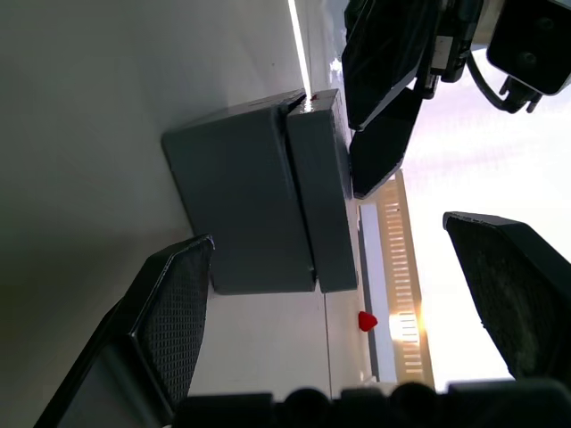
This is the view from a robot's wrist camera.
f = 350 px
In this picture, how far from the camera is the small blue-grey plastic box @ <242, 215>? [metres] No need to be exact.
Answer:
It's about 0.12 metres away.
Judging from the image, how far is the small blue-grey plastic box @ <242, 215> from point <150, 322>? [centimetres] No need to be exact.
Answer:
roughly 6 centimetres
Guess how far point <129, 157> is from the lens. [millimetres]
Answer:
It's roughly 106 millimetres from the lens.
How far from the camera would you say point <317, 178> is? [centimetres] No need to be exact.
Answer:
About 11 centimetres.
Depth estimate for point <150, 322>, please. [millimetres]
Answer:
63 millimetres, roughly.
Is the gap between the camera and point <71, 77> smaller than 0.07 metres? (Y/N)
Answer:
N
